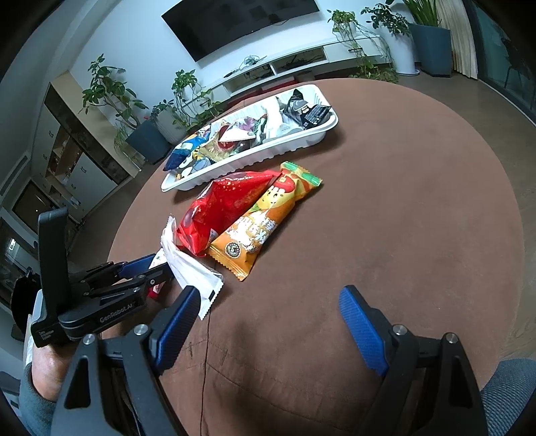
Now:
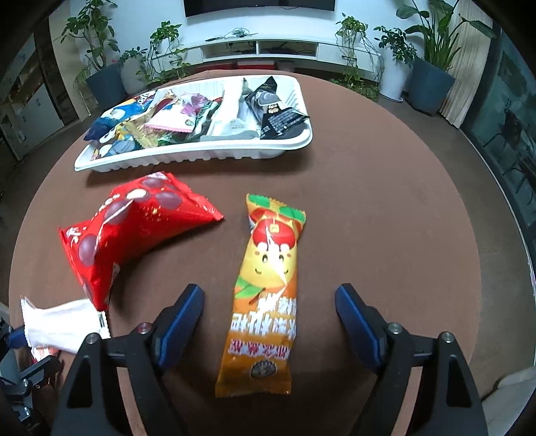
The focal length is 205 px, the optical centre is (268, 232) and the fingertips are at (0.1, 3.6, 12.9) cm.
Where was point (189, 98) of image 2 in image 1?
[243, 120]
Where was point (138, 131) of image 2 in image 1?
[211, 153]
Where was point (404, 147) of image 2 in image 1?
[414, 107]
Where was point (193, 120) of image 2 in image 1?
[252, 132]
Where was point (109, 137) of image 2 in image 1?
[187, 161]
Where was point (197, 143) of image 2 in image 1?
[260, 145]
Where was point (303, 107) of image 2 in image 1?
[325, 101]
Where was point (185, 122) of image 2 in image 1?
[247, 134]
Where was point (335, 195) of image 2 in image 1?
[367, 151]
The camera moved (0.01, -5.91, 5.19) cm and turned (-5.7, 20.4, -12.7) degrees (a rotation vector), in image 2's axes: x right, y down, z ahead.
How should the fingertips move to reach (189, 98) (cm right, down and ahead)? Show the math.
In image 1: (243, 120)
Lens distortion: too large to triangulate
Depth by eye ~ 18.5 cm
Right of the camera ~ -9.0 cm
Down from the camera ~ -15.4 cm
From the fingertips = (right, down, depth) - fingertips = (-9.0, -15.4, 18.5) - (0.1, 3.6, 12.9) = (-9.1, -19.0, 5.6) cm
Between the fingers? no
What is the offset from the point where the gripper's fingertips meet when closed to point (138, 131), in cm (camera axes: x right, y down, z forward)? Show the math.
In image 1: (211, 153)
Lens distortion: too large to triangulate
Depth by eye ~ 17.6 cm
Right of the camera ~ -14.6 cm
Down from the camera ~ -11.4 cm
From the fingertips = (right, down, depth) - fingertips = (-14.6, -11.4, 17.6) - (0.1, 3.6, 12.9) = (-14.7, -15.0, 4.7) cm
Between the fingers? no
